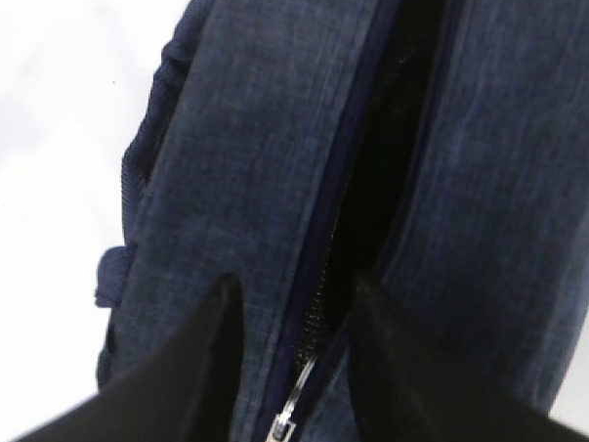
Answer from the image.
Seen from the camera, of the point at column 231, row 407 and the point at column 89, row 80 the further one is the point at column 89, row 80.
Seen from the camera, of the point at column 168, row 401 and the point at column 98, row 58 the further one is the point at column 98, row 58.
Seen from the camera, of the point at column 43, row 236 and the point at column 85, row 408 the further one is the point at column 43, row 236.
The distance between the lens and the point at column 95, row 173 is 0.426 m.
